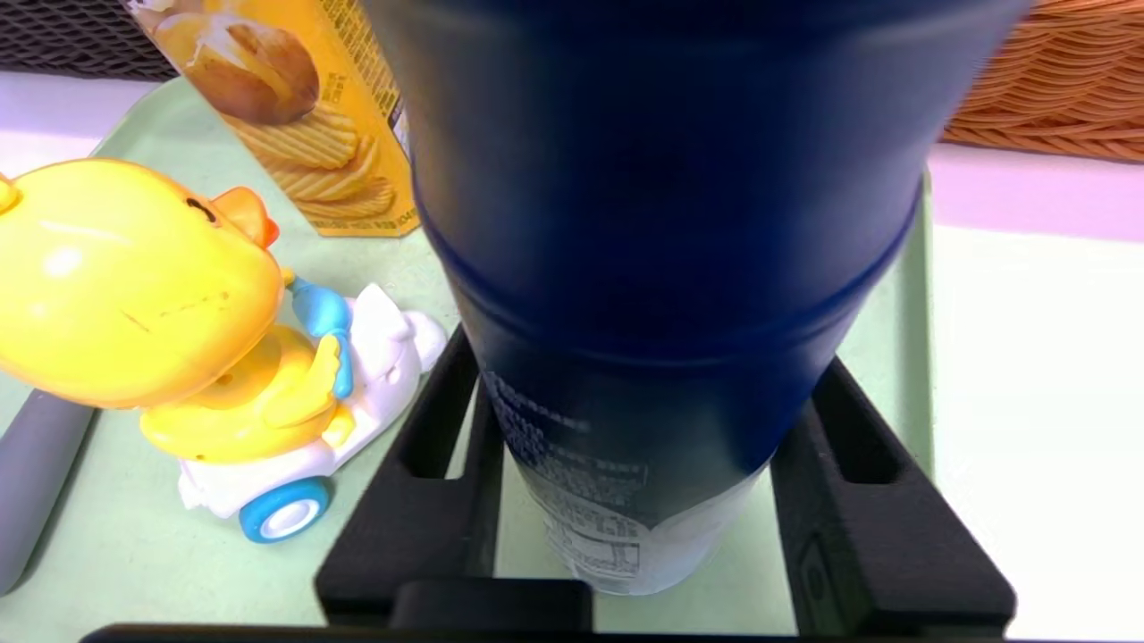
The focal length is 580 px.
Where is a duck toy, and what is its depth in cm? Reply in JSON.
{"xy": [145, 287], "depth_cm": 11.2}
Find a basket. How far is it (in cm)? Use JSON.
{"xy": [1055, 101], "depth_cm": 20.7}
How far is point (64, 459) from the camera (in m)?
0.203
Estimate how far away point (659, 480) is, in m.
0.088
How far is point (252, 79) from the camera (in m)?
0.178
